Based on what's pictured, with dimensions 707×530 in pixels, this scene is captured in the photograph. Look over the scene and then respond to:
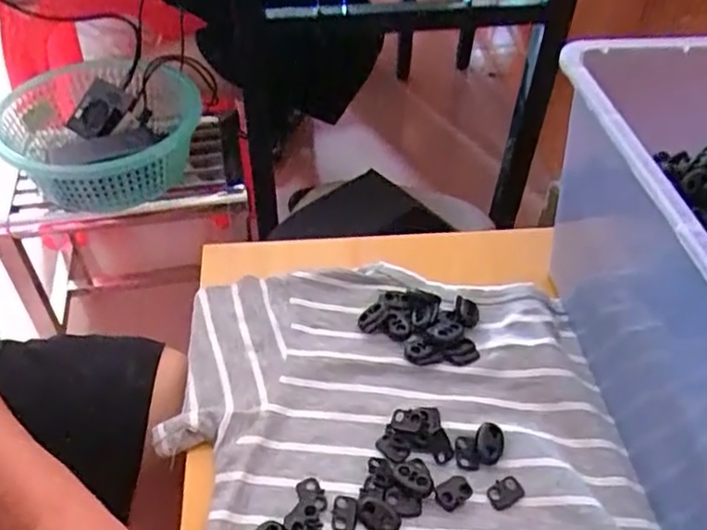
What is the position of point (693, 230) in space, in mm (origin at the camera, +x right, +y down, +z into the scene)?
(128, -13, 249)

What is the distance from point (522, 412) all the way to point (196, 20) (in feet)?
2.626

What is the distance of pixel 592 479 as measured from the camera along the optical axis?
330mm

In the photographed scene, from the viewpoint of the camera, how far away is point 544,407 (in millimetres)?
357

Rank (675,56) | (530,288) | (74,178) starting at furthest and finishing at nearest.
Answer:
(74,178)
(530,288)
(675,56)

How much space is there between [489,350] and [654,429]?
3.74 inches

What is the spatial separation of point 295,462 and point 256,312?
105 millimetres

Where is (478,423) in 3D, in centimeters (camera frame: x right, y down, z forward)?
(6.8, 8.6, 35.1)

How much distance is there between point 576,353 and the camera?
38.6 centimetres

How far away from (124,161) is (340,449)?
1.621 feet

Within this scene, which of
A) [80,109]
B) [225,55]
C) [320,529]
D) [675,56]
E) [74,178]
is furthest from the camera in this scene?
[225,55]

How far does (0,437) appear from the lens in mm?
281

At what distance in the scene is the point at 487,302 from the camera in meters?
0.407

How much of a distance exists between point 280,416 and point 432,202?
520 millimetres

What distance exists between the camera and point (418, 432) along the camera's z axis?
0.337m

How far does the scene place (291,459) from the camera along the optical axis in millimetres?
332

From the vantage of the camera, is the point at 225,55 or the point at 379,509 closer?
the point at 379,509

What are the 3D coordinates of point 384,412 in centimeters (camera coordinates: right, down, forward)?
(1.7, 8.2, 35.5)

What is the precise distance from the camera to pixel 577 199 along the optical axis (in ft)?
1.425

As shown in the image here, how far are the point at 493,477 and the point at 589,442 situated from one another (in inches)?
2.22

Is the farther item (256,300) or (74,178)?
(74,178)

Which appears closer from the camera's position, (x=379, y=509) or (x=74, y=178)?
(x=379, y=509)

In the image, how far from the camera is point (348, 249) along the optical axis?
459 mm
